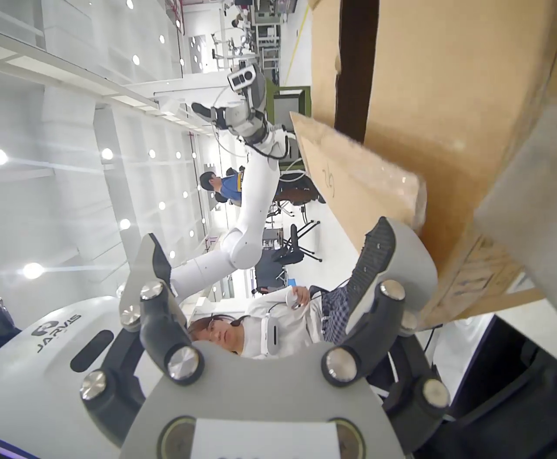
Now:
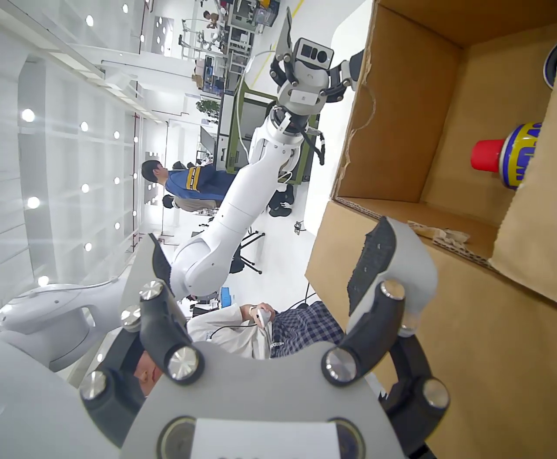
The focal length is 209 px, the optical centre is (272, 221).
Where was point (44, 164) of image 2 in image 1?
[128, 190]
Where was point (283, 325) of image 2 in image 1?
[330, 301]
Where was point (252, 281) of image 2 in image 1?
[313, 270]
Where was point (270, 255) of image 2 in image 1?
[327, 243]
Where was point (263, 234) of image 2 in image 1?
[318, 222]
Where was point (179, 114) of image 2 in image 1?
hidden
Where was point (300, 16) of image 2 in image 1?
out of view
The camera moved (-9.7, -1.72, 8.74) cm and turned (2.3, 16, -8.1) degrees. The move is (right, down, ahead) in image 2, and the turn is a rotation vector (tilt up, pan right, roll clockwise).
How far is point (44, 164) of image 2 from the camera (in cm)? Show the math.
Same point in image 1: (128, 190)
Lens distortion: too large to triangulate
Depth by eye ≈ 340.6 cm
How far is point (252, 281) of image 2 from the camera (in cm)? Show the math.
Same point in image 1: (313, 270)
Lens distortion: small
Corrected for the turn = (313, 270) rotated by (-2.3, -16, 8.1) degrees = (246, 280)
Shift in x = 246 − 252 = -6 px, too small to triangulate
Depth by eye ≈ 349.4 cm
